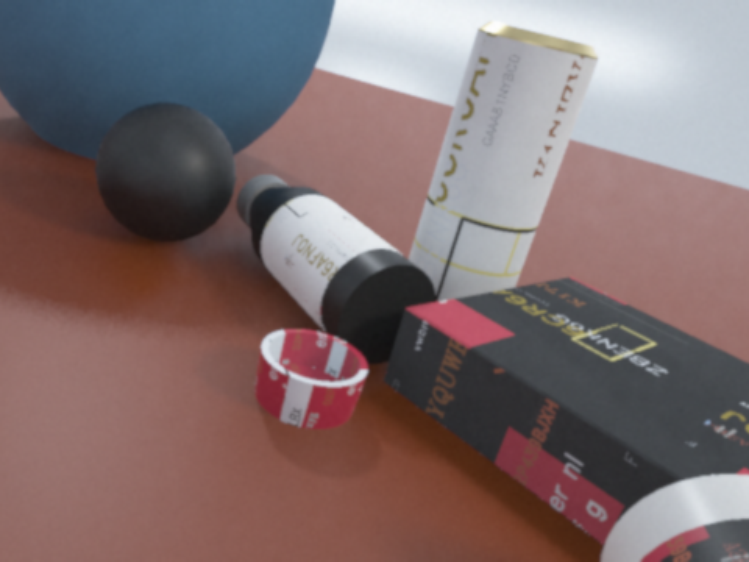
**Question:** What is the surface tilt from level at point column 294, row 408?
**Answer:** 86°

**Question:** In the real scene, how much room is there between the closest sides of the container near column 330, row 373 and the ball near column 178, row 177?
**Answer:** 9.5 centimetres

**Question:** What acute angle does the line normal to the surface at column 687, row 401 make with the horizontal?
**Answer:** 90°

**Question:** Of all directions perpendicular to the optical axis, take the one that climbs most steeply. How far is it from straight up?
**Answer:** 21°

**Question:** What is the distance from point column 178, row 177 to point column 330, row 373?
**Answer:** 11.6 centimetres

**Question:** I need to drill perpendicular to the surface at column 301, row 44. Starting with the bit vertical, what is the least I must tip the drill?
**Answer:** 84°

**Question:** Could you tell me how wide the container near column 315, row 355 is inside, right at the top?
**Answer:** 3.2 centimetres

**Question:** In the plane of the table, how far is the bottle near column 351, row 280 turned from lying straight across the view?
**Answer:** 58°

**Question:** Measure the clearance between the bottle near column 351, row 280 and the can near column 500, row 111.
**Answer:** 2.7 centimetres

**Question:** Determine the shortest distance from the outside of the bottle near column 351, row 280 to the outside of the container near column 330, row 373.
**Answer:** 0.8 centimetres

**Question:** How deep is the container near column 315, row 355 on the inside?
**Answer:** 1.3 centimetres

